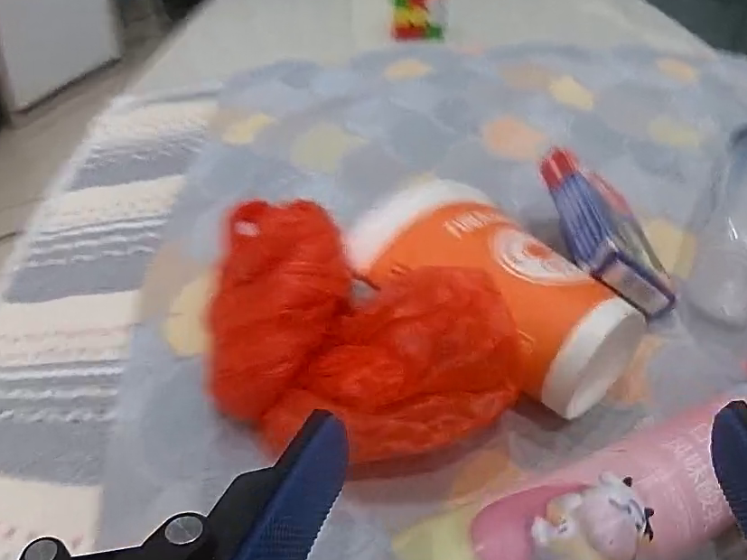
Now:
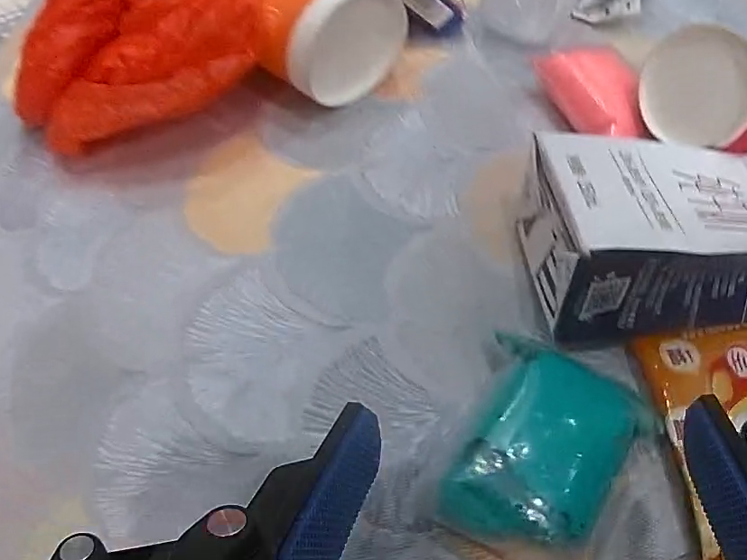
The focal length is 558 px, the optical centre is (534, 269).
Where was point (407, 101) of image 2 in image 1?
[642, 404]
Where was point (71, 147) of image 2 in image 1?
hidden
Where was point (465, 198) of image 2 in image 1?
hidden
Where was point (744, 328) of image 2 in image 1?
out of view
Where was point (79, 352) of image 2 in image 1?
out of view
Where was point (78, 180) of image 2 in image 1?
hidden
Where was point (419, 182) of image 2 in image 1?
hidden
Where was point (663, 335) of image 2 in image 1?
out of view
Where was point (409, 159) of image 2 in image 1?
hidden
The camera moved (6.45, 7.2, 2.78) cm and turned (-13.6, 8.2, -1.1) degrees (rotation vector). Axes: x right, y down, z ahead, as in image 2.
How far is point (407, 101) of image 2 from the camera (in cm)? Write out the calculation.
In image 1: (642, 404)
Lens distortion: too large to triangulate
Estimated depth ≈ 22.1 cm
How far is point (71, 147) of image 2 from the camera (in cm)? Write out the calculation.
In image 1: hidden, so can't triangulate
Estimated depth ≈ 15.4 cm
